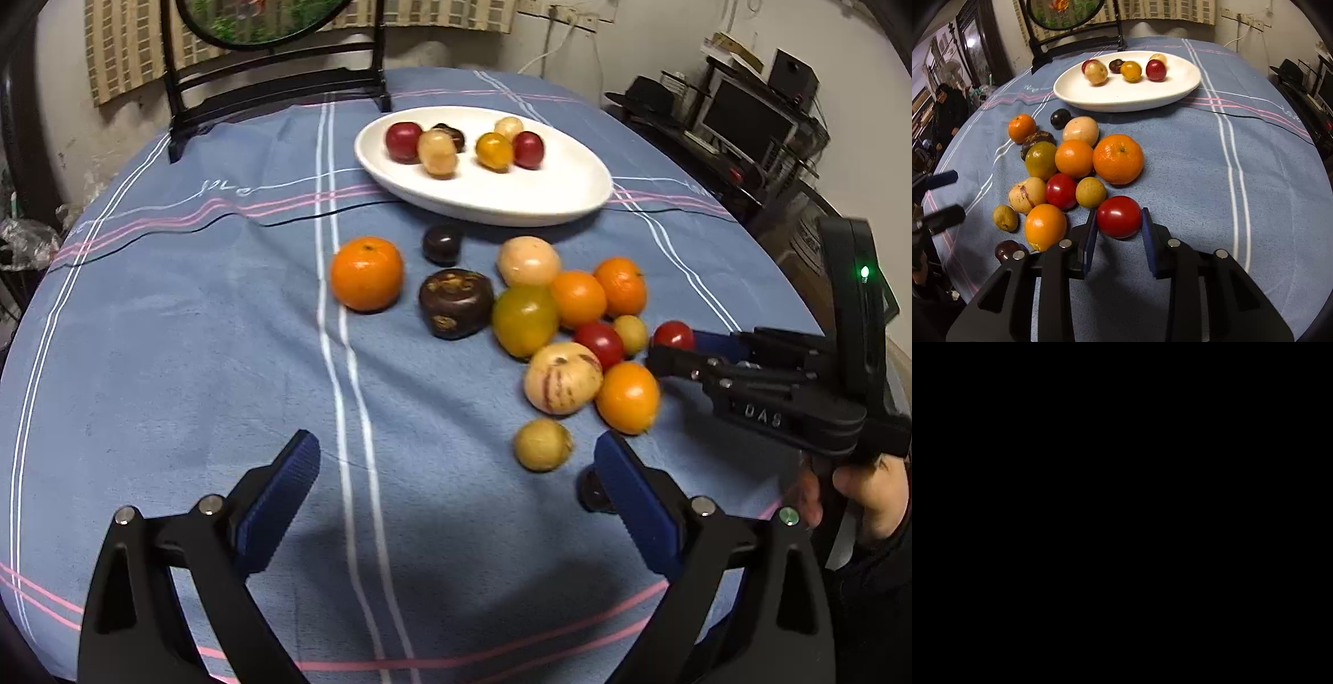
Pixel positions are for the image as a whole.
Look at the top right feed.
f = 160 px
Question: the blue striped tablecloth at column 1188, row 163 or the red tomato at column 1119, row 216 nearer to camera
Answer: The red tomato

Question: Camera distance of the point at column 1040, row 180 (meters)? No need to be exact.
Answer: ~0.14 meters

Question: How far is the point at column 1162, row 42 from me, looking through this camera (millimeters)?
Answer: ~426 millimeters

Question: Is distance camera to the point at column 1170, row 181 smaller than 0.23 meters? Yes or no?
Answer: Yes

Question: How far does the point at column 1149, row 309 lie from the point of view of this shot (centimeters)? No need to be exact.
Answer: ~8 centimeters

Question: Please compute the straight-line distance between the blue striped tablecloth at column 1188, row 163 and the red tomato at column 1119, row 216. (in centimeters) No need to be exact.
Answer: ~9 centimeters

